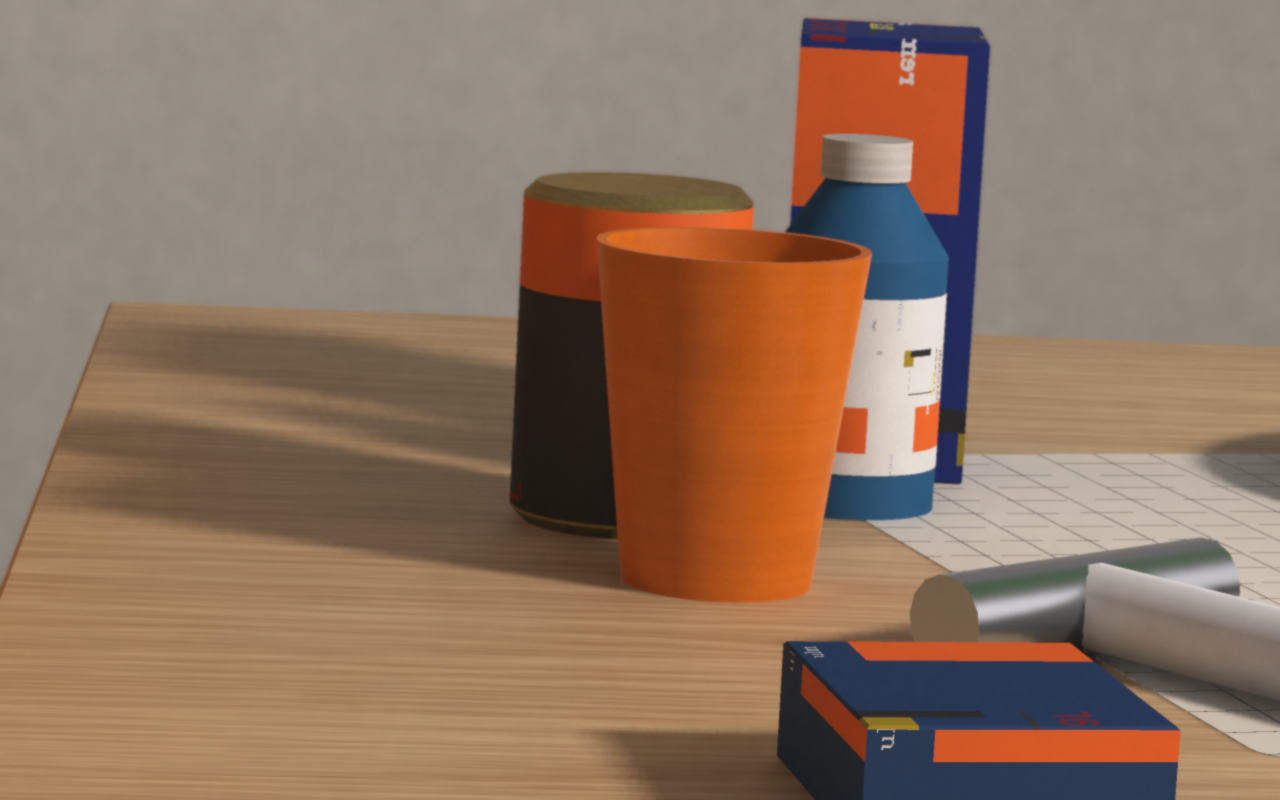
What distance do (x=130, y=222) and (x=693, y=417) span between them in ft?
10.47

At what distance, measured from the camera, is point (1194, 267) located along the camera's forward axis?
473.5cm

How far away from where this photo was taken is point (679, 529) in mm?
1145

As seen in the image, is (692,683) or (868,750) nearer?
(868,750)

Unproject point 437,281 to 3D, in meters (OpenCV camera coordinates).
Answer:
(-0.229, -0.134, 4.402)

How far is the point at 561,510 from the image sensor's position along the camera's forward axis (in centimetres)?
123.4

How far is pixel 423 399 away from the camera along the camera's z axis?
1480mm

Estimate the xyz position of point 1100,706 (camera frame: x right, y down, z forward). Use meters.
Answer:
(0.108, 0.072, 0.914)

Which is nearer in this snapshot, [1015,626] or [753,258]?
[1015,626]

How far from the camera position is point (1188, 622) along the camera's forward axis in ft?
3.49

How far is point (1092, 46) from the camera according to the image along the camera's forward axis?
4.64m

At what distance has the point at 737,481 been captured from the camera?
1139mm

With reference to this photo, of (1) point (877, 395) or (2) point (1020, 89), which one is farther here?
(2) point (1020, 89)

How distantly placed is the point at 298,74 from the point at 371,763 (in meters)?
3.40

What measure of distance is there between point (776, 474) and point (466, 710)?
0.17 m

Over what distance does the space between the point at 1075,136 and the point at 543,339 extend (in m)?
3.47

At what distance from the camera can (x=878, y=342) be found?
1.27m

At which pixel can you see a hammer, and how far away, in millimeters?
[1117,611], 1083 millimeters
